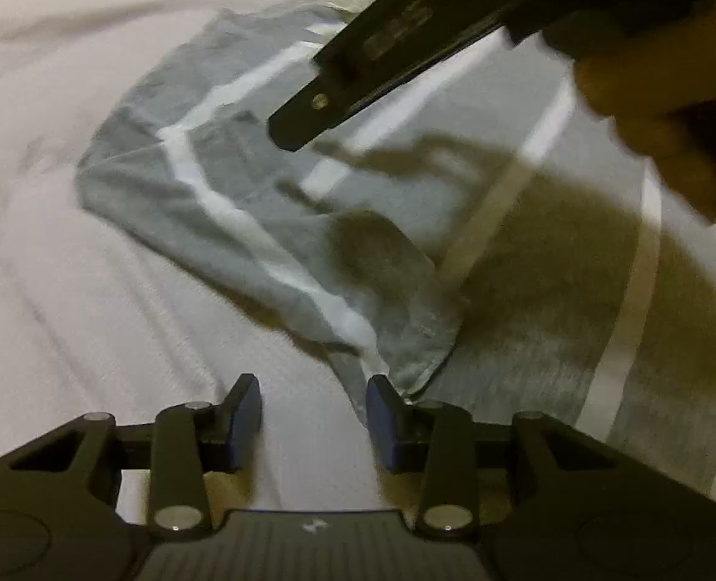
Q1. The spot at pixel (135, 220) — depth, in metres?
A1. Estimated at 0.165 metres.

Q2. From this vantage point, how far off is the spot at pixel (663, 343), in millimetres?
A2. The spot at pixel (663, 343) sits about 152 millimetres away.

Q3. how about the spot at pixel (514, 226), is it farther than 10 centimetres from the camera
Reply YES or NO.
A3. YES

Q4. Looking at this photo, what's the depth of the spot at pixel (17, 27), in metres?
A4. Depth: 0.216 metres.

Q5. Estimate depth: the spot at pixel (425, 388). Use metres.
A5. It's 0.146 metres away.

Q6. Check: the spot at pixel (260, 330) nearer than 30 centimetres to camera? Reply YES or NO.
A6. YES

